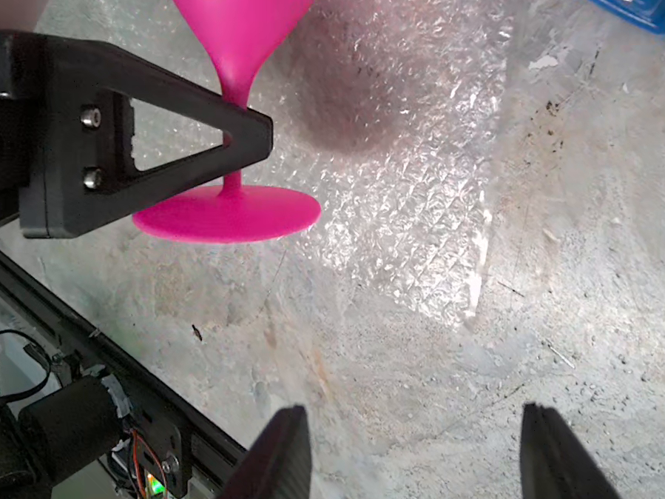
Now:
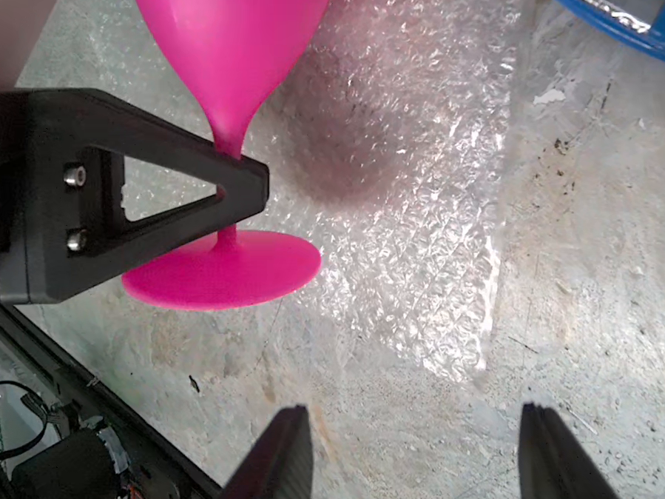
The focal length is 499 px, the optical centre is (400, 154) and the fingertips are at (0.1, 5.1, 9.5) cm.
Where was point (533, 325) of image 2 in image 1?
[521, 271]
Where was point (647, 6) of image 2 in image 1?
out of view
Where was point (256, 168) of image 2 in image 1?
[262, 118]
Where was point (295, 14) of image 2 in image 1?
out of view
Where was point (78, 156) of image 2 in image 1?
[94, 98]
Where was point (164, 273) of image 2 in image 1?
[173, 215]
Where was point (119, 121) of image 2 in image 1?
[132, 67]
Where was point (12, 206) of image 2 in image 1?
[33, 142]
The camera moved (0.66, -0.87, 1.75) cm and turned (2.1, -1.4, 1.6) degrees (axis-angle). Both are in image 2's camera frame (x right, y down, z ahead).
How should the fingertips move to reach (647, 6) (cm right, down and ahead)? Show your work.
In image 1: out of view, so can't triangulate
Estimated depth ≈ 12.5 cm
Right of the camera ≈ 6.2 cm
Down from the camera ≈ -3.5 cm
Offset = (right, down, depth) − fingertips = (6.2, -3.5, 12.5) − (0.1, 5.1, 9.5) = (6.1, -8.6, 3.0) cm
Between the fingers? no
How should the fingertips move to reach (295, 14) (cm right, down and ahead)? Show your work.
In image 1: out of view, so can't triangulate
Estimated depth ≈ 17.4 cm
Right of the camera ≈ -3.7 cm
Down from the camera ≈ -4.5 cm
Offset = (right, down, depth) − fingertips = (-3.7, -4.5, 17.4) − (0.1, 5.1, 9.5) = (-3.8, -9.6, 7.9) cm
Between the fingers? no
